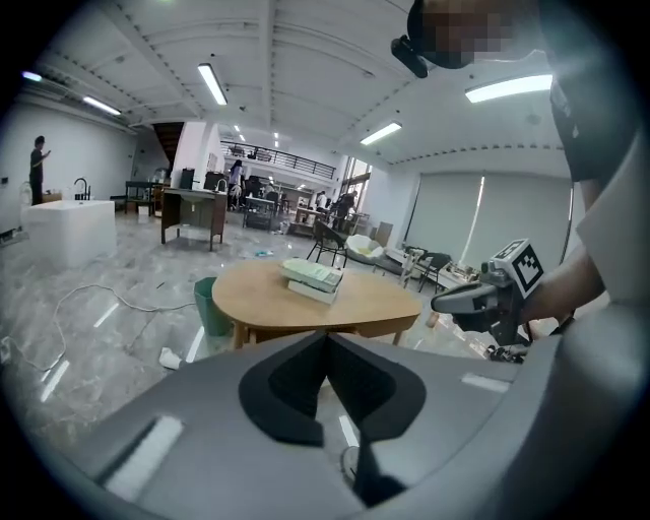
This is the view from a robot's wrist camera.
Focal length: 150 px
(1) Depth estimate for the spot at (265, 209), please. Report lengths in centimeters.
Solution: about 397 centimeters
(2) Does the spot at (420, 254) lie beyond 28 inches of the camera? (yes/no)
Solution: yes
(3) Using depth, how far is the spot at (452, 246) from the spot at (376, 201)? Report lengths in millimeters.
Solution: about 2981 millimeters
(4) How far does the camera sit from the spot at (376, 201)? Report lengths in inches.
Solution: about 197 inches
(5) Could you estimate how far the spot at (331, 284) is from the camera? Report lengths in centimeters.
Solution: about 56 centimeters
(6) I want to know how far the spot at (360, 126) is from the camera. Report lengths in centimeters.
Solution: about 274 centimeters
